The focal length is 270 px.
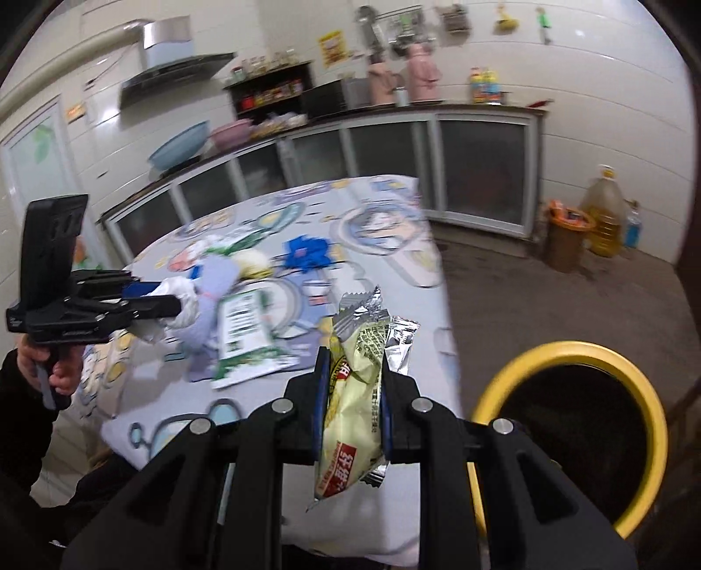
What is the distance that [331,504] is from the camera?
0.144 m

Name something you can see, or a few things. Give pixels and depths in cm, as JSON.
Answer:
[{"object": "pale yellow snack wrapper", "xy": [355, 394], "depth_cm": 9.6}, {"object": "bin", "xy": [565, 350], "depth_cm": 24.7}, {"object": "cabinets", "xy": [482, 166], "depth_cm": 107.3}]

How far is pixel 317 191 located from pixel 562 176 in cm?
151.6

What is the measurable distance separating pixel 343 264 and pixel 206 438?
351mm

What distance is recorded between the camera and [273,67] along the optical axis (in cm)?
182.4

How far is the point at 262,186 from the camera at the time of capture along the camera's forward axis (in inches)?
75.63

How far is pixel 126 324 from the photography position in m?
0.147

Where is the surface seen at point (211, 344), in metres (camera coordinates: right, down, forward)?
(-0.181, 0.078, 0.311)

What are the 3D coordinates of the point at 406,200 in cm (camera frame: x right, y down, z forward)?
(13.4, -20.3, 61.5)

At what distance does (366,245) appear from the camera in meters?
0.432

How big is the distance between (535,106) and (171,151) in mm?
2161

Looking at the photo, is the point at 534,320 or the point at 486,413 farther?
the point at 534,320

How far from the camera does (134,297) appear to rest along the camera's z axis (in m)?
0.161

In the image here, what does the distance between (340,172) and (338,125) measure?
1.094ft

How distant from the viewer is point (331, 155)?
163.2 centimetres

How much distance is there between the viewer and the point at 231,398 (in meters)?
0.233

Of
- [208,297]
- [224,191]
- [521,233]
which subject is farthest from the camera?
[224,191]

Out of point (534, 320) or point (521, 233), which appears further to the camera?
point (521, 233)
